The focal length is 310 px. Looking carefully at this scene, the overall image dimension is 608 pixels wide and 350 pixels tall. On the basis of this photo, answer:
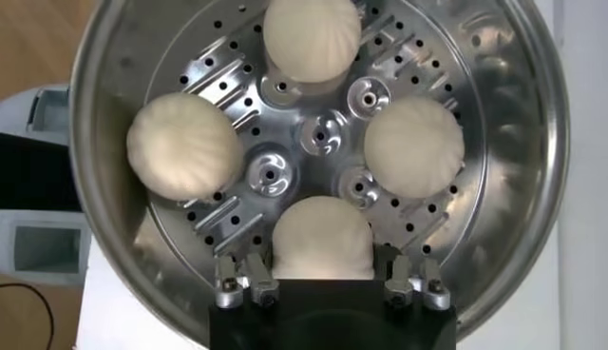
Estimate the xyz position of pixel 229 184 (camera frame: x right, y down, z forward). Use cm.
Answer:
(-6.1, 0.7, 24.5)

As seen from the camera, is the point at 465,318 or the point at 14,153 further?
the point at 14,153

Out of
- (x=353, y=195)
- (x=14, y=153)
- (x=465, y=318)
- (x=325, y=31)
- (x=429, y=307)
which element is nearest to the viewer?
(x=429, y=307)

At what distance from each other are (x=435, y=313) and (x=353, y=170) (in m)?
0.128

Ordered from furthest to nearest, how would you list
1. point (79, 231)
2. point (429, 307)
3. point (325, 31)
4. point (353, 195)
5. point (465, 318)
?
point (79, 231), point (353, 195), point (325, 31), point (465, 318), point (429, 307)

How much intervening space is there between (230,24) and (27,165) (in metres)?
0.699

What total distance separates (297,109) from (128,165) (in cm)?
13.1

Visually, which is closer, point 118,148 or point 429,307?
point 429,307

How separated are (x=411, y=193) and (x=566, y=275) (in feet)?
1.082

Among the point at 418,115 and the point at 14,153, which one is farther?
the point at 14,153

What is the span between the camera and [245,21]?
0.842ft

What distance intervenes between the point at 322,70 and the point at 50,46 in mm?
1377

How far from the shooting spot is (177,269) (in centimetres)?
22.0

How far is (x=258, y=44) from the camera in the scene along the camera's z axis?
256 millimetres

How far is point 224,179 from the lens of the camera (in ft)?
0.744

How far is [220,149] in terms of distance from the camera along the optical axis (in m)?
0.218

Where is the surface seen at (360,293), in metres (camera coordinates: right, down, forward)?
(0.026, 0.058, 0.154)

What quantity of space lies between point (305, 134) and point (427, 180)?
99 mm

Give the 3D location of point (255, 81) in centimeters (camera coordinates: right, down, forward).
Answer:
(-4.3, -7.7, 25.3)

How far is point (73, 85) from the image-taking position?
17.4 cm

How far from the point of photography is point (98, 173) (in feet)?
0.593

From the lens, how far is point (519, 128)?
0.668 ft

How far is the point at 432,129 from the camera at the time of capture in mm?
208
